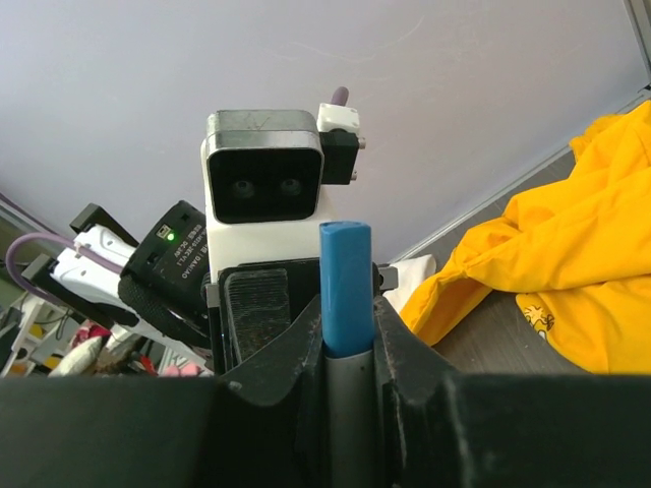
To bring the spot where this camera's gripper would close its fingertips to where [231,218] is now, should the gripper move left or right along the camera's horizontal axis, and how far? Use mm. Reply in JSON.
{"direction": "left", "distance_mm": 46}

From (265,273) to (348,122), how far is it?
78mm

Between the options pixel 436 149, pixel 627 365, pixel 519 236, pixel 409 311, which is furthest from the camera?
pixel 436 149

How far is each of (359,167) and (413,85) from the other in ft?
0.550

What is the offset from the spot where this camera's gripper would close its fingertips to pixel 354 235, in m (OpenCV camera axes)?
(-0.001, -0.022, -0.048)

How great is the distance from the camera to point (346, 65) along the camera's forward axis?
2.303 ft

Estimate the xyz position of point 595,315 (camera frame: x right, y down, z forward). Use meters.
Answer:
(0.296, 0.078, 0.458)

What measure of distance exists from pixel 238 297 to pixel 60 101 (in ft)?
2.352

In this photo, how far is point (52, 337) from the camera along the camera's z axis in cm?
86.2

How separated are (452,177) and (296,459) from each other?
2.665 ft

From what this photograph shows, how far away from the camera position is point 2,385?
36mm

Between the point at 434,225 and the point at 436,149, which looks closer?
the point at 436,149

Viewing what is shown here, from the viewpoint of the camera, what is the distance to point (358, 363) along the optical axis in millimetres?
100

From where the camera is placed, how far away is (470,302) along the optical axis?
61.3 centimetres

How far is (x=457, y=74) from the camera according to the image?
71.7cm

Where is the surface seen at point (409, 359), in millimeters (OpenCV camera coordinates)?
(17, 23, 88)

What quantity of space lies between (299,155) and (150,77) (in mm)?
638

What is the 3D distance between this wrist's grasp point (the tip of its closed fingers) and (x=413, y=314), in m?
0.447

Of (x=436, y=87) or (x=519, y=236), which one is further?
(x=436, y=87)

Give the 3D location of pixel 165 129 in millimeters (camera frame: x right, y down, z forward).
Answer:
(-263, -189, 747)

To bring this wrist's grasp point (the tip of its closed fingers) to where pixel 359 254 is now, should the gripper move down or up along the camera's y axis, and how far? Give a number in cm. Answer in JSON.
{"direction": "up", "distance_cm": 1.7}

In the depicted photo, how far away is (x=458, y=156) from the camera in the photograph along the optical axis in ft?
2.618

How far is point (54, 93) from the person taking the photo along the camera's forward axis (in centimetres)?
70.8

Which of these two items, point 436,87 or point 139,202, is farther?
point 139,202

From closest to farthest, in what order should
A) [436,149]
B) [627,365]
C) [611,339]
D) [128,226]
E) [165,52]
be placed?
[627,365] < [611,339] < [165,52] < [436,149] < [128,226]

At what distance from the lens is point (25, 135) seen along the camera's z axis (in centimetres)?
74.2

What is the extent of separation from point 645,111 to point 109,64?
0.738 meters
